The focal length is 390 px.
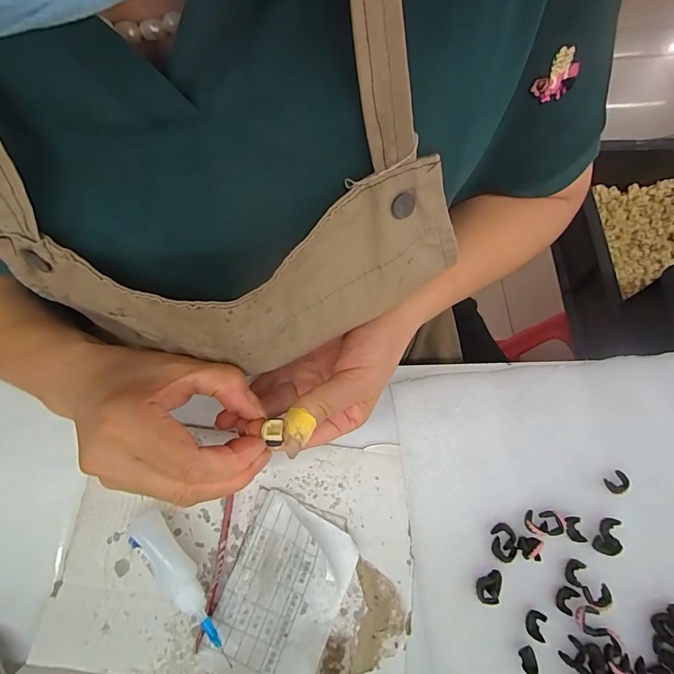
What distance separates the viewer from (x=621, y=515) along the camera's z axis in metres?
0.27

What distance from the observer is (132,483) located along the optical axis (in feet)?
0.60

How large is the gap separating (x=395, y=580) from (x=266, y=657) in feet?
0.30

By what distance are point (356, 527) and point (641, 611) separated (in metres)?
0.19

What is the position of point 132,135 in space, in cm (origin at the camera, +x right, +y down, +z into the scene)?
(-8.6, -8.5, 16.4)

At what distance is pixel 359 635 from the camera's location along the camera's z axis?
248mm

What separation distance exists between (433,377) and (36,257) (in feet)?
0.85

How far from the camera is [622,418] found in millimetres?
294

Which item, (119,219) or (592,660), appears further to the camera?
(592,660)

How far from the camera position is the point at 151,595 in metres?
0.26

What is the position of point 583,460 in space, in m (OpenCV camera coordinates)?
(0.180, 0.090, 0.285)

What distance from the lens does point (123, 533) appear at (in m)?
0.27

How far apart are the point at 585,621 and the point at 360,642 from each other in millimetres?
144

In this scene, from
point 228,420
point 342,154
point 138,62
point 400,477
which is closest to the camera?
point 138,62

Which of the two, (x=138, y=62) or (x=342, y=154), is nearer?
(x=138, y=62)

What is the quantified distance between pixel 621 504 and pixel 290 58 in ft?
1.10

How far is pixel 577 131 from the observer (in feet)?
0.79

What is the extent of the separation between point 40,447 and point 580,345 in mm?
698

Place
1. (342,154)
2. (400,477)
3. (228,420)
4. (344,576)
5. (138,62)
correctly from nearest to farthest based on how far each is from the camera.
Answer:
(138,62), (342,154), (228,420), (344,576), (400,477)

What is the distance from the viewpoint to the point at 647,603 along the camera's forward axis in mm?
254

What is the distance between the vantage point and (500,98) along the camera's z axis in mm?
188

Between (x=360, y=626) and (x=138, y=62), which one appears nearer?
(x=138, y=62)

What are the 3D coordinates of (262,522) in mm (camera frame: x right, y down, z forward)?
(-51, 127, 266)
